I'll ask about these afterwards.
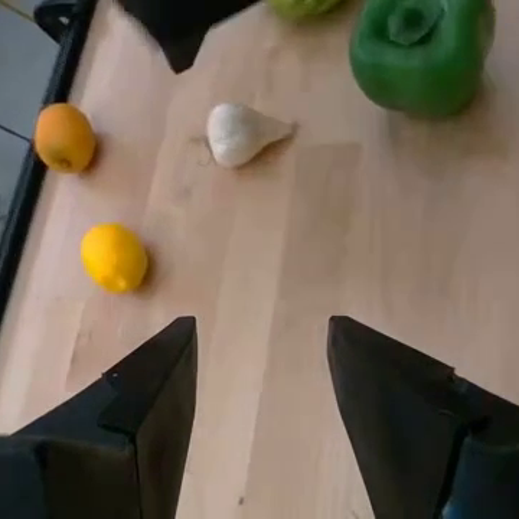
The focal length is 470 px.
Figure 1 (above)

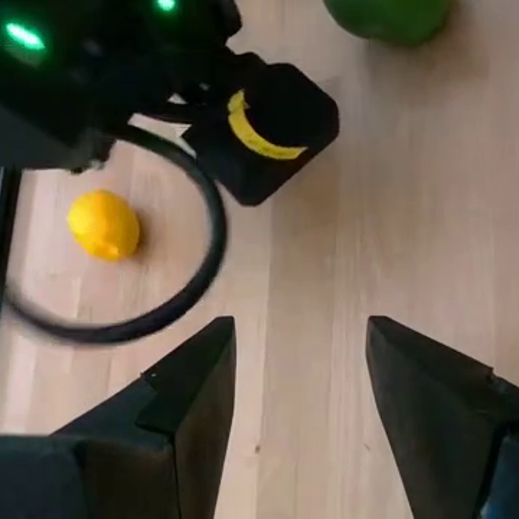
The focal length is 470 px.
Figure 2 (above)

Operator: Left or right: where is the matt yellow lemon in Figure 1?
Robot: left
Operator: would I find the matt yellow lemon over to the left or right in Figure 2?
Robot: left
